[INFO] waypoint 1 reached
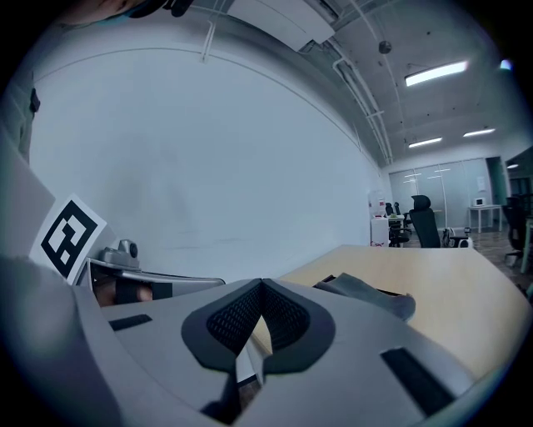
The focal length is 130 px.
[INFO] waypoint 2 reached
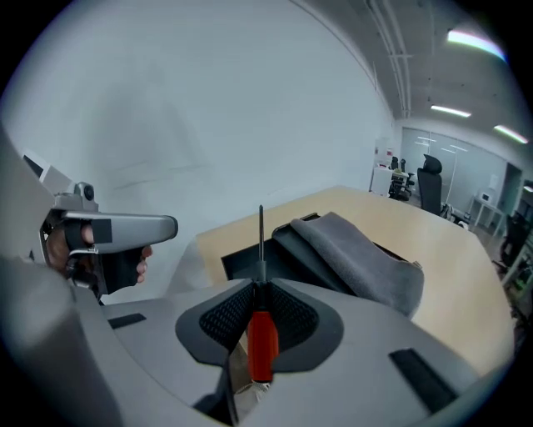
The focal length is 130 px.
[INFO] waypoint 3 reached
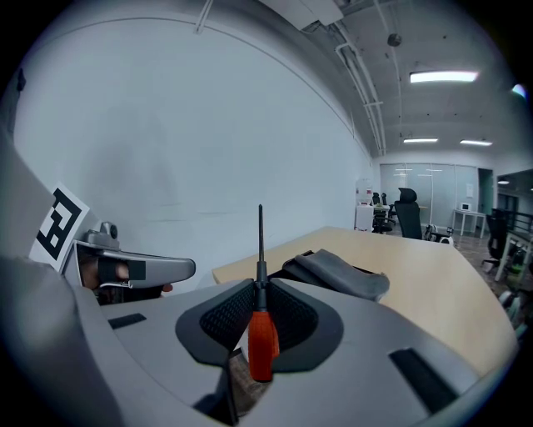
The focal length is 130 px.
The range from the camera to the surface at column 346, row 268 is 11.2 inches.
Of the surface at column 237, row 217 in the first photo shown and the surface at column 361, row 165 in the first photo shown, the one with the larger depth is the surface at column 361, row 165 in the first photo shown.
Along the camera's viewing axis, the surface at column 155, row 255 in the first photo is 12.5 inches out.
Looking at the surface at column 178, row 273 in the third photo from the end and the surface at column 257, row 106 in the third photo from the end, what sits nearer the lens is the surface at column 178, row 273 in the third photo from the end.
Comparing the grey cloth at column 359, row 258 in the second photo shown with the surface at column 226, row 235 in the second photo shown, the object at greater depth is the surface at column 226, row 235 in the second photo shown.
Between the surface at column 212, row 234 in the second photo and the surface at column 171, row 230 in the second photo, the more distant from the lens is the surface at column 212, row 234 in the second photo.
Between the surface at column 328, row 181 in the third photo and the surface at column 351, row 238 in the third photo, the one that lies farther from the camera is the surface at column 328, row 181 in the third photo.
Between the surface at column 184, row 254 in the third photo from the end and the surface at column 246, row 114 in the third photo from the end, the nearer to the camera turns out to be the surface at column 184, row 254 in the third photo from the end.
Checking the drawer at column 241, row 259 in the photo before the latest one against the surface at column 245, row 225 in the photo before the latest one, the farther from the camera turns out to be the surface at column 245, row 225 in the photo before the latest one.
